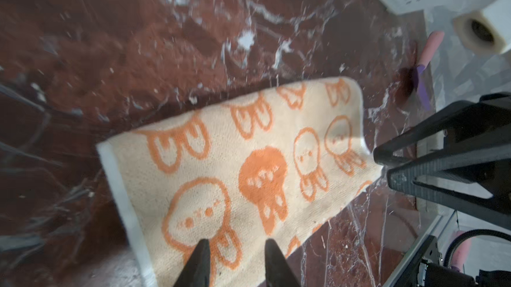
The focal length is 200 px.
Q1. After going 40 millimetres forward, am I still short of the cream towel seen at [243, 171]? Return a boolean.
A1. true

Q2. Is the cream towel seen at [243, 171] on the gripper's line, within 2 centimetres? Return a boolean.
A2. true

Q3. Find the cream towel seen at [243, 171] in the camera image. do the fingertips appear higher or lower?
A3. lower

